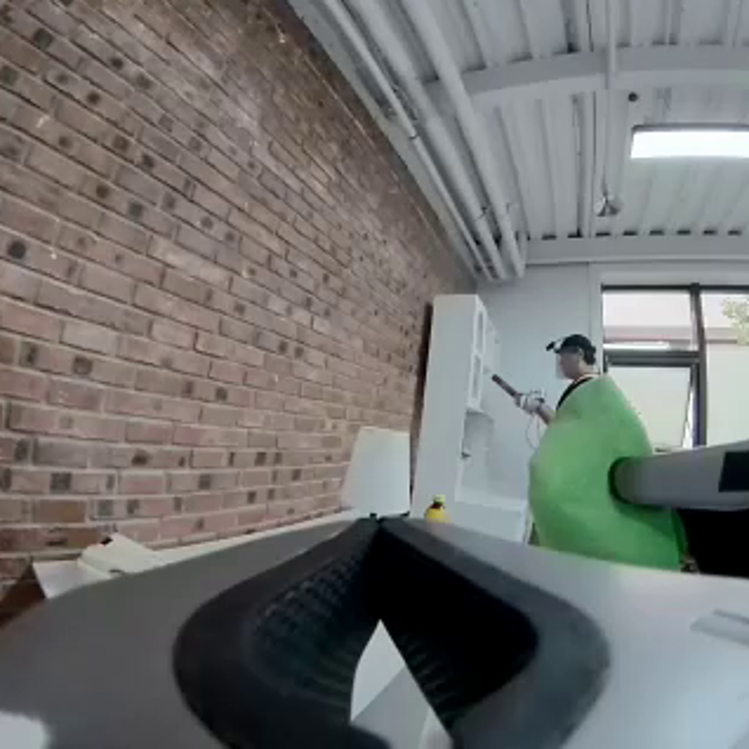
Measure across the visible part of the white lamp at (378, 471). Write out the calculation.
True size ≈ 13.4 cm
Edges: (347, 471), (408, 471)
Size in the image = 408 - 347 = 61 px
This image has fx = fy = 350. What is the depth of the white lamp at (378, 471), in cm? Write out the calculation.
Depth = focal length * true size / size in the image = 350 * 13.4 / 61 = 76.9 cm
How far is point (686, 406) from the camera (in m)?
2.83
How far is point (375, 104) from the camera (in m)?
1.62
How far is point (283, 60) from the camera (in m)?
1.02
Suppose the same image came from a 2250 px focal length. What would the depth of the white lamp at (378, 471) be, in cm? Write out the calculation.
Depth = focal length * true size / size in the image = 2250 * 13.4 / 61 = 494.3 cm
